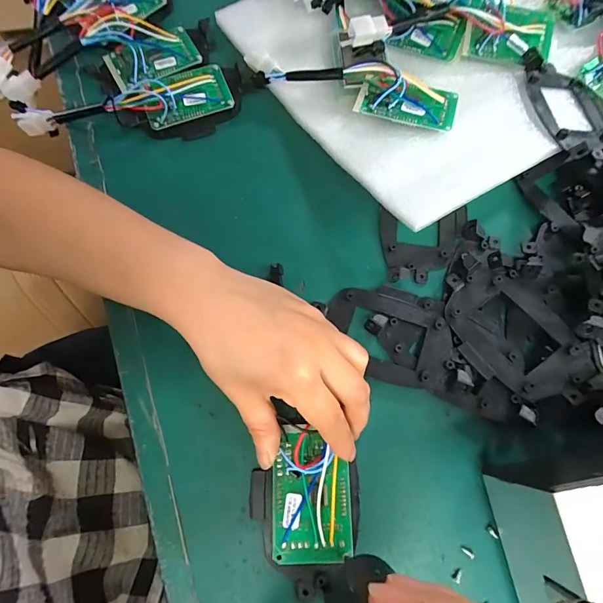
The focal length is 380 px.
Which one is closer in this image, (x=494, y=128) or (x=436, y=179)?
(x=436, y=179)

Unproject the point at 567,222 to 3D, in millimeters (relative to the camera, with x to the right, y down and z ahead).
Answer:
(216, -64, 308)

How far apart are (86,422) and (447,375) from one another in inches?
12.37

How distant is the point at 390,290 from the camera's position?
291 millimetres

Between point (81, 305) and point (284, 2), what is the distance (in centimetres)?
55.5

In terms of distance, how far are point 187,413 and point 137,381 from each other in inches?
1.70

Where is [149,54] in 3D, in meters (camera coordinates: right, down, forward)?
(-0.144, -0.235, 0.360)

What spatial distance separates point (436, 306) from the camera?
11.22 inches

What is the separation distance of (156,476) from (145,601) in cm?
16.6

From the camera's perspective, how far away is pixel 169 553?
240mm

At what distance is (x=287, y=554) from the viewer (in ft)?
0.771

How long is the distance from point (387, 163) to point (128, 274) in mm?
206

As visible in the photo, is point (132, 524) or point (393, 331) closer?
point (393, 331)

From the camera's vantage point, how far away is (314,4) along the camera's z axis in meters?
0.356

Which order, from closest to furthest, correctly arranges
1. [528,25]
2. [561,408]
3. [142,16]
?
1. [561,408]
2. [528,25]
3. [142,16]

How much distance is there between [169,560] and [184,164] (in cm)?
30.6

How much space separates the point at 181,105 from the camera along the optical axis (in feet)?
1.103

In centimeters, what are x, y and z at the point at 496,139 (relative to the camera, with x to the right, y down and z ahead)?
(15.8, -13.1, 30.7)

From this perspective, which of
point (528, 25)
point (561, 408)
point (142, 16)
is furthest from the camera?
point (142, 16)

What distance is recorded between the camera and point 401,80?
0.316 metres

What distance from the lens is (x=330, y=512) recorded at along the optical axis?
24.3cm

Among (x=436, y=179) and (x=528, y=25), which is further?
(x=528, y=25)

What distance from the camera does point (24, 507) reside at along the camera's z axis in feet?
0.820
